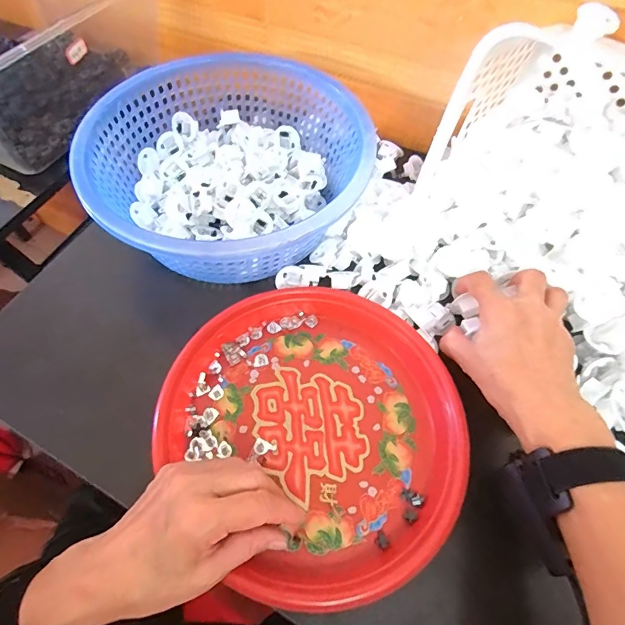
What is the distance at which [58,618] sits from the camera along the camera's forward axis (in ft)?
0.799

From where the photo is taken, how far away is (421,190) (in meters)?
0.429

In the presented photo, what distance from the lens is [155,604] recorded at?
251 millimetres

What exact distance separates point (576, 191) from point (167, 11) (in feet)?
1.698

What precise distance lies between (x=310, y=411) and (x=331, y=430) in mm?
24

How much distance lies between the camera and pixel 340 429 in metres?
0.359

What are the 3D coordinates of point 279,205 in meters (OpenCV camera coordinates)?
(-0.036, -0.114, 0.439)

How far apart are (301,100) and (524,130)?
0.760ft

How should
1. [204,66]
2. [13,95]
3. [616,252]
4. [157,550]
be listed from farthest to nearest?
[13,95] > [204,66] > [616,252] > [157,550]

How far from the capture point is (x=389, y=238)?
1.423 feet

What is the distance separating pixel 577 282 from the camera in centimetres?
38.9

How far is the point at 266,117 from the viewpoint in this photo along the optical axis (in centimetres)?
49.9

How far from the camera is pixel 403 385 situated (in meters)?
0.381

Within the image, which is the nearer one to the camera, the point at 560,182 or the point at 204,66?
the point at 560,182

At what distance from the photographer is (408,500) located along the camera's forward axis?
33.5 cm

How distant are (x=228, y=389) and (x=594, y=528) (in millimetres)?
264

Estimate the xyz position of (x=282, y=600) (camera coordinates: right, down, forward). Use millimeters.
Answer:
(-21, 189, 284)

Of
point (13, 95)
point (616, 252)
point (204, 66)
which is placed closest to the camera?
point (616, 252)

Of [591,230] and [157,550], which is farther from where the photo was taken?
[591,230]

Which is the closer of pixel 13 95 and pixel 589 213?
pixel 589 213

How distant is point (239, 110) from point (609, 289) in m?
0.428

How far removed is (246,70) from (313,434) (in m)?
0.398

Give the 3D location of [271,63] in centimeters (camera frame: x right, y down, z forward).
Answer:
(-4.6, -27.4, 44.7)
